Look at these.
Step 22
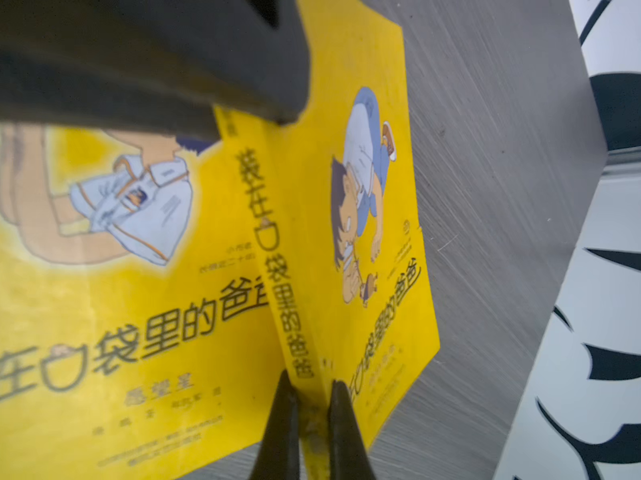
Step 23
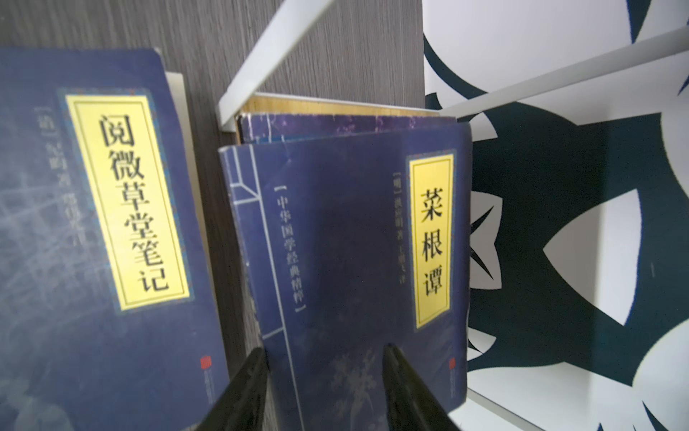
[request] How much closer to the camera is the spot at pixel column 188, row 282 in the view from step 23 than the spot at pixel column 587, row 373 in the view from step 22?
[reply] 212 millimeters.
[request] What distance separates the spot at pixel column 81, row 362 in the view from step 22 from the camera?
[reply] 101 millimeters.
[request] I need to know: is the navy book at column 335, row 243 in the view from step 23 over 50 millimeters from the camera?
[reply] Yes.
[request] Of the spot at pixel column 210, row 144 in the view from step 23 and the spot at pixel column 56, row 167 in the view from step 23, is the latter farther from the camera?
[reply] No.
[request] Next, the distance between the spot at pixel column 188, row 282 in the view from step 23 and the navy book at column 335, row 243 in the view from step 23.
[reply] 82 millimeters.
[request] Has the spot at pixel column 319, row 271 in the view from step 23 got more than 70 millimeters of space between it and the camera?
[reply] Yes.
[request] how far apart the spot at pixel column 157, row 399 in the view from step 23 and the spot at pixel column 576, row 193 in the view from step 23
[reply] 367 millimeters.
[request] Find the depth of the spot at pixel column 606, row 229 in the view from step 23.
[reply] 222 millimeters.
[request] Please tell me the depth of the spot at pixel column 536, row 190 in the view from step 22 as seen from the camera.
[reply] 296 millimeters.
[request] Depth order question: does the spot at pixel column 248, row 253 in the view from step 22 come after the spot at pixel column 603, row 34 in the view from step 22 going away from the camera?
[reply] No.
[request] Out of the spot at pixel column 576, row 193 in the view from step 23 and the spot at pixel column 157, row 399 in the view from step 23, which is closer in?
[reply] The spot at pixel column 157, row 399 in the view from step 23.
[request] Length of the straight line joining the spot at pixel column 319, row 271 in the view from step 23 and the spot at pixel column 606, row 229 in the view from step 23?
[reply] 286 millimeters.
